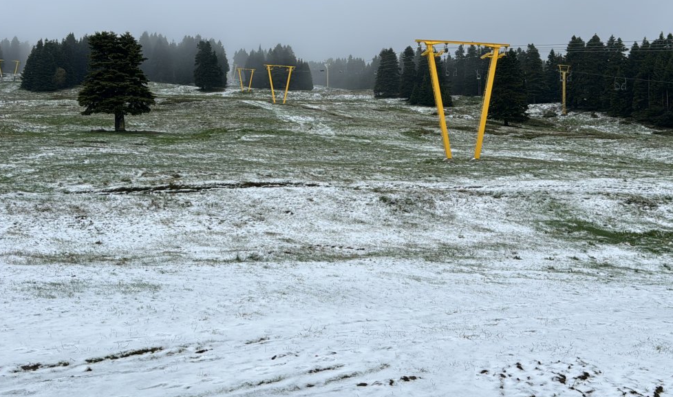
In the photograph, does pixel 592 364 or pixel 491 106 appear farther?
pixel 491 106

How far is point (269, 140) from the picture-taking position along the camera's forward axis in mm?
46099

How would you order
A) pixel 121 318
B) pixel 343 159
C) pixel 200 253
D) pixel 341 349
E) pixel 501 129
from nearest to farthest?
pixel 341 349 → pixel 121 318 → pixel 200 253 → pixel 343 159 → pixel 501 129

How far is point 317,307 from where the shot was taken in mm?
9699

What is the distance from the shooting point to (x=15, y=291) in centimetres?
1013

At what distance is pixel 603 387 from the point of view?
5883 mm

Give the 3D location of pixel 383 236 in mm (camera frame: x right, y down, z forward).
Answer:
(1792, 1393, 17828)

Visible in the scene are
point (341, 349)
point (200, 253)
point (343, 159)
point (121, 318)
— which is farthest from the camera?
point (343, 159)

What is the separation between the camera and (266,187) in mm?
23439

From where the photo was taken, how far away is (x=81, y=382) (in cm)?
632

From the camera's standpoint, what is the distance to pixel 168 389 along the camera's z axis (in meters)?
6.07

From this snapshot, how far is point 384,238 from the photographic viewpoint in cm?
1746

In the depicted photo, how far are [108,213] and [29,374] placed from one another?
44.2ft

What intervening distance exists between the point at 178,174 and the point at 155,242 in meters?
10.1

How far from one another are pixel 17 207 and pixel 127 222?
4.24 m

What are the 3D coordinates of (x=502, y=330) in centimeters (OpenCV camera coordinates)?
(293, 231, 827)

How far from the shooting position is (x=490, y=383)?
6054mm

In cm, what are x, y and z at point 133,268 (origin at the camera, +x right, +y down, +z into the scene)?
(-507, 174, 1261)

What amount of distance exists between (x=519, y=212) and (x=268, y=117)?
157 ft

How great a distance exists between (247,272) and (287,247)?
346 cm

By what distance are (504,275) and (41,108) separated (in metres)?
76.4

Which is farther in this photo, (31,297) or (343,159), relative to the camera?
(343,159)

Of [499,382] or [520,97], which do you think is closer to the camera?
[499,382]
